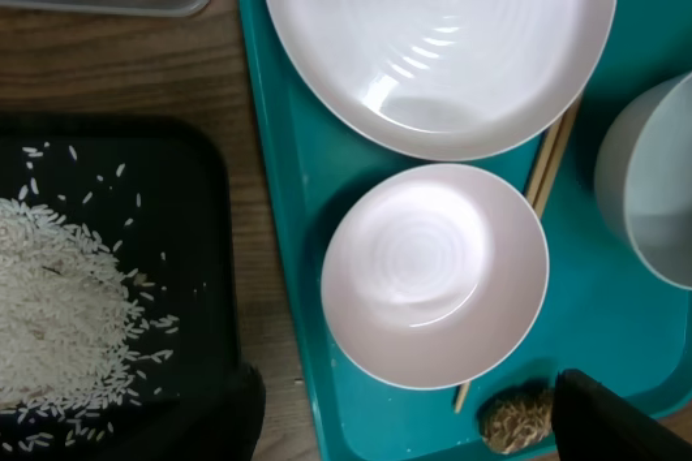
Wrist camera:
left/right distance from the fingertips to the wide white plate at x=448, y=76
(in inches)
0.8 inches right
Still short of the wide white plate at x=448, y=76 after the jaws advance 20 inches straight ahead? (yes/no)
no
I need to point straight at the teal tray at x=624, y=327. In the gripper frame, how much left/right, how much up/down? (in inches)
6.3 inches right, 5.0 inches down
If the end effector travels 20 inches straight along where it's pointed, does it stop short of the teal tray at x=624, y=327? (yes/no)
no
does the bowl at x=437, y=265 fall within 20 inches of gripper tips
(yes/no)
yes
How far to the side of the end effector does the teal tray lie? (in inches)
6.3 inches right
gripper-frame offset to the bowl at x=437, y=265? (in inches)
0.6 inches right, 2.2 inches down, 5.9 inches forward
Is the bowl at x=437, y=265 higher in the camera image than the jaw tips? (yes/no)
yes
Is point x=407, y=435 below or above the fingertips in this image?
below
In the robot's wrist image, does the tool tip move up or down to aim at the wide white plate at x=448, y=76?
up
